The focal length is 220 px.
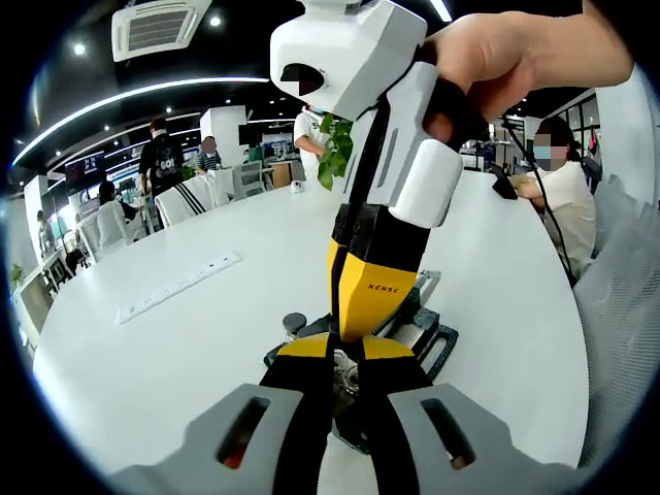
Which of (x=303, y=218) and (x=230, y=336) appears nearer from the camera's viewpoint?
(x=230, y=336)

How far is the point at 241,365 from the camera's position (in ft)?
0.581

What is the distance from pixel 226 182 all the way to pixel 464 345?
1079 mm

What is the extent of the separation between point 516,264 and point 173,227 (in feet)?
3.500

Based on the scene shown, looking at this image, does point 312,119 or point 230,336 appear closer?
point 230,336

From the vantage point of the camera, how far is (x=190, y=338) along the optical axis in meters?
0.204

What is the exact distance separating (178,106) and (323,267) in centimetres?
568.4

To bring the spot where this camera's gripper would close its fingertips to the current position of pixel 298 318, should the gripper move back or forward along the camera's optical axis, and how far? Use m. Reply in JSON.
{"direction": "forward", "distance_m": 0.039}

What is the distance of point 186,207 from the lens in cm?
77.8

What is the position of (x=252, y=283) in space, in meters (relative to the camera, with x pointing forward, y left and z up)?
(0.317, 0.136, -0.066)

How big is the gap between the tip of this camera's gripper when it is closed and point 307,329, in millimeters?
38

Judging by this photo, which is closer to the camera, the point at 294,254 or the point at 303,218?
the point at 294,254

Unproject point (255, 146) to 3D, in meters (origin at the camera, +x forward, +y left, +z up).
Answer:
(3.447, 1.505, 1.695)

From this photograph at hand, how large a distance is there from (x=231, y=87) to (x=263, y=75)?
91.1 cm

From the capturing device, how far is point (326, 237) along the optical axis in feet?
1.500

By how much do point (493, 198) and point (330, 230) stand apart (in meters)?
0.650

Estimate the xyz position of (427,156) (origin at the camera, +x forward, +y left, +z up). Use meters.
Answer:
(0.074, -0.034, 0.033)

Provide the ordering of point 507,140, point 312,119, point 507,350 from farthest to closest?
1. point 507,140
2. point 312,119
3. point 507,350

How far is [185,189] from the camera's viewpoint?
2.550 ft

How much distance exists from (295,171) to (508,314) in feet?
15.898

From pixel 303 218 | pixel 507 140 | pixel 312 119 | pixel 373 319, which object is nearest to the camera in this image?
pixel 373 319

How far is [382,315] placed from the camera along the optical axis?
10.6cm

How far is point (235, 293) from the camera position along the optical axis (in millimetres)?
294

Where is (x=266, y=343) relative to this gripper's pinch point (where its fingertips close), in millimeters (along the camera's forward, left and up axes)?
(90, 81, -52)

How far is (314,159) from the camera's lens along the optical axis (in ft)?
4.808

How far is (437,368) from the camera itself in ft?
0.498

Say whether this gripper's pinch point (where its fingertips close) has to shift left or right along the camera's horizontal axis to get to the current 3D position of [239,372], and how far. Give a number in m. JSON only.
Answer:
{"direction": "left", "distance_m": 0.101}
